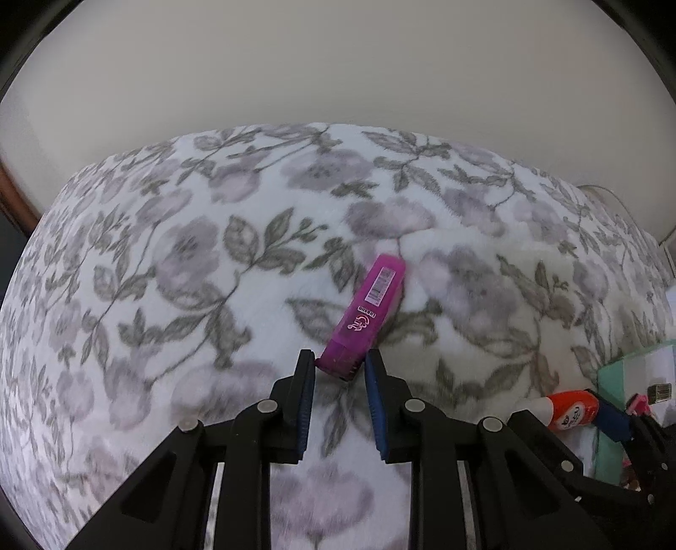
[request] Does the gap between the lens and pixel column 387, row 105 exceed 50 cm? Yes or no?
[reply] No
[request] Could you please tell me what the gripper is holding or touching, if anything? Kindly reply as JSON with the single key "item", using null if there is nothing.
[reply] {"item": "flat magenta object with a barcode label"}
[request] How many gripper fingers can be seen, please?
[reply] Two fingers
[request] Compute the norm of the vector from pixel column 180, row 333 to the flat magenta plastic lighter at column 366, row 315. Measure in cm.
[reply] The distance is about 11.9 cm.
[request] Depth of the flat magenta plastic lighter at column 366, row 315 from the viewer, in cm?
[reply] Roughly 13.3 cm.
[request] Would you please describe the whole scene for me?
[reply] A black two-fingered gripper reaches over a pale fabric surface printed with greyish-purple flowers and leaves, with a flat magenta object at its fingertips. At the right edge there is a red, white and blue item beside a partly visible container with a teal edge. A plain, light-coloured wall or panel is behind the fabric.
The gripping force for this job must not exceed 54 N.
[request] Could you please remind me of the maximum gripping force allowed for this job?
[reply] The maximum gripping force allowed is 54 N.
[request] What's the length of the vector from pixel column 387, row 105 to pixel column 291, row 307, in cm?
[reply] roughly 25.1 cm
